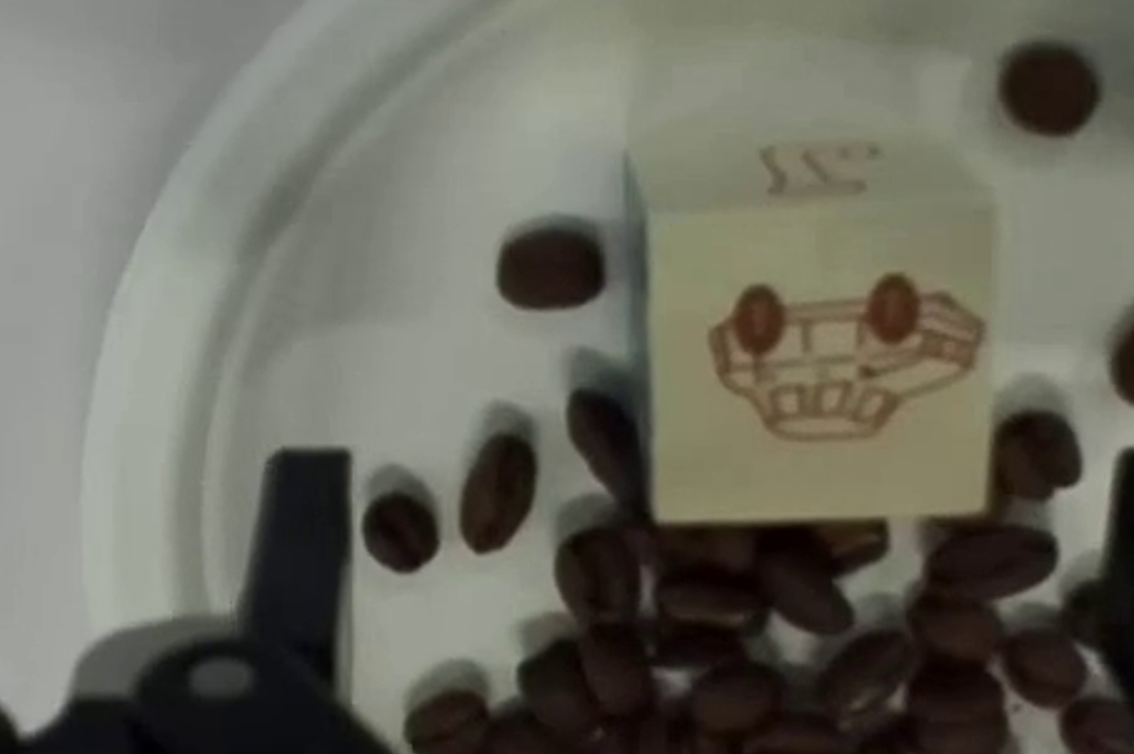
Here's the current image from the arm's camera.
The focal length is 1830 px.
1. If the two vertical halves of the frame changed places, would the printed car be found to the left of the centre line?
yes
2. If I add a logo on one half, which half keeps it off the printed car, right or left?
left
